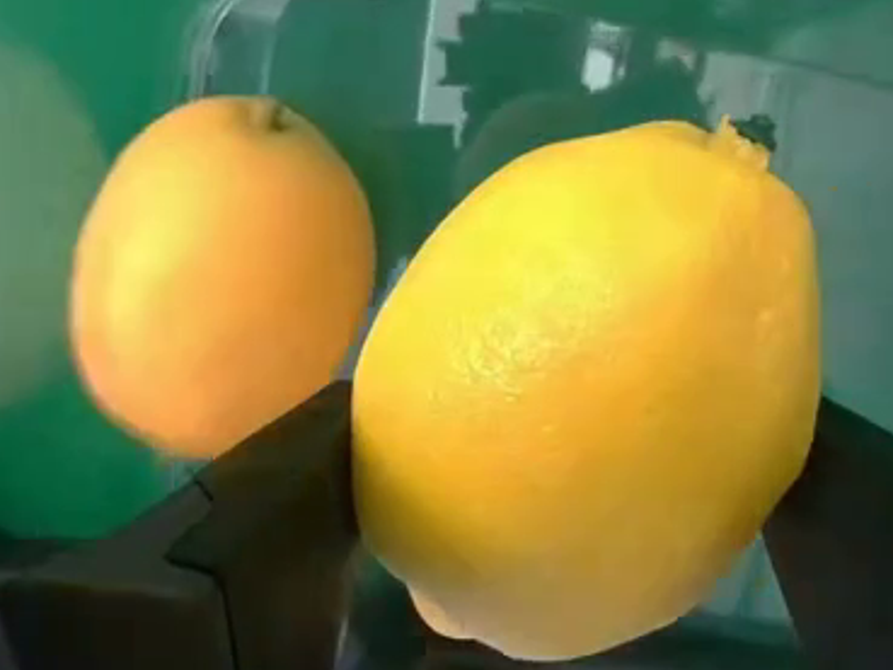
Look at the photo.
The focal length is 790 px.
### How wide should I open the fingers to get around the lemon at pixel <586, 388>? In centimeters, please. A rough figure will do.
5 cm

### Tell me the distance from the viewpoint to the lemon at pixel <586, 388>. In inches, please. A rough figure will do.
3 in

